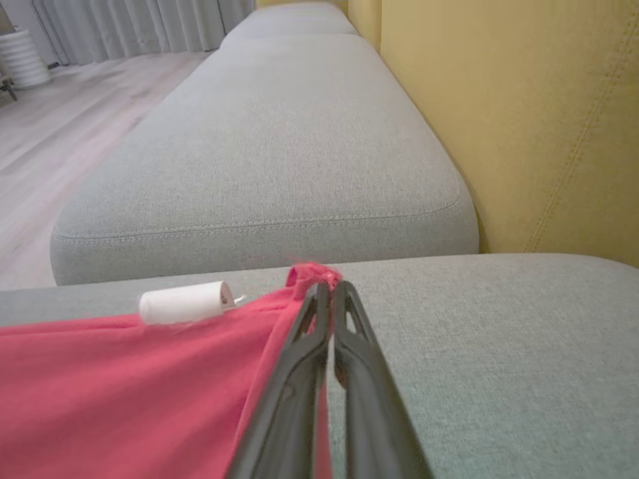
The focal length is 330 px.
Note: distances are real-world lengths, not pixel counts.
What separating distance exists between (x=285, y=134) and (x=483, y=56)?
27.6 centimetres

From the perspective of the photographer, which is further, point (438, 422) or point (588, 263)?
point (588, 263)

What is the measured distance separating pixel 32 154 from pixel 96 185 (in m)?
1.509

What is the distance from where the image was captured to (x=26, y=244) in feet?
3.166

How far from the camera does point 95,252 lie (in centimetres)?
38.6

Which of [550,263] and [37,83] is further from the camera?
[37,83]

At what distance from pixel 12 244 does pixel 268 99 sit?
944mm

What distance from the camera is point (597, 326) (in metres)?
0.204

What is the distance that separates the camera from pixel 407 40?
31.74 inches

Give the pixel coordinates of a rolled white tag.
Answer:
(184, 302)

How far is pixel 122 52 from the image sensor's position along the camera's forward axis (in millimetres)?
3099

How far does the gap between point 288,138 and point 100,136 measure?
1.537 m

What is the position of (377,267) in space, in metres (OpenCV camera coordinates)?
(0.050, 0.024, 0.284)

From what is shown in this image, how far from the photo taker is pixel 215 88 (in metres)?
0.687

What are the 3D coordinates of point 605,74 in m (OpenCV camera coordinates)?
(0.232, -0.134, 0.262)

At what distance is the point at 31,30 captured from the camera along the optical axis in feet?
9.111

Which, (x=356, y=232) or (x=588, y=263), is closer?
(x=588, y=263)

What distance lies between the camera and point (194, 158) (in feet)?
1.488
